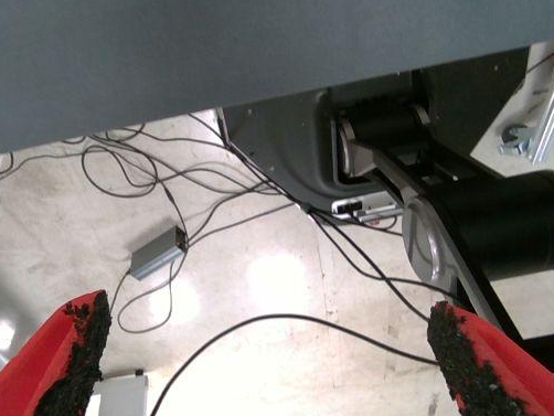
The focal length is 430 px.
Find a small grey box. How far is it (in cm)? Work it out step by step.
Location: (168, 245)
Endpoints: (131, 270), (185, 236)
Size in the image = √((185 - 131)² + (270 - 236)²) = 64 px
Real size ≈ 23.6 cm
Depth = focal length × real size / size in the image = 430 × 23.6 / 64 = 158.6 cm
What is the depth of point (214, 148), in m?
1.351
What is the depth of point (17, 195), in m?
1.401
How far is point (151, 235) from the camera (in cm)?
156.9
